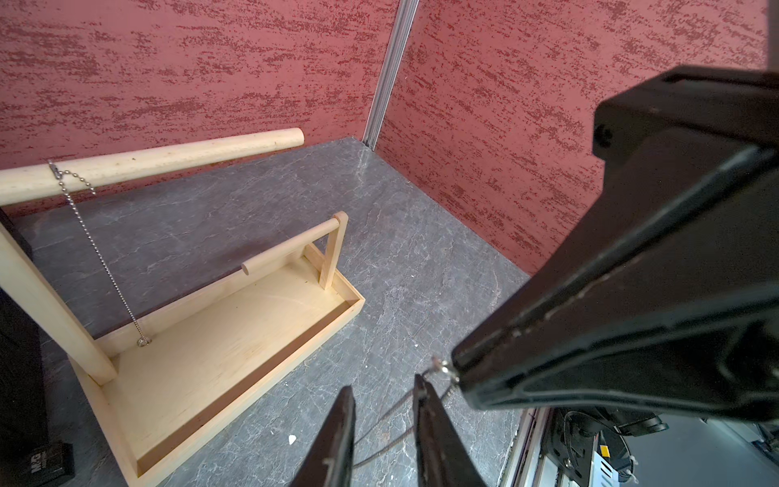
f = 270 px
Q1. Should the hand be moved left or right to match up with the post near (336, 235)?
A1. left

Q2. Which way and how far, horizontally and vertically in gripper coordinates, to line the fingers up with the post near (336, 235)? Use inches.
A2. Go 2.8 inches to the left and 3.2 inches down.

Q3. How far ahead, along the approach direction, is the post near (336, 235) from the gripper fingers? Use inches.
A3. 11.4 inches in the pointing direction.

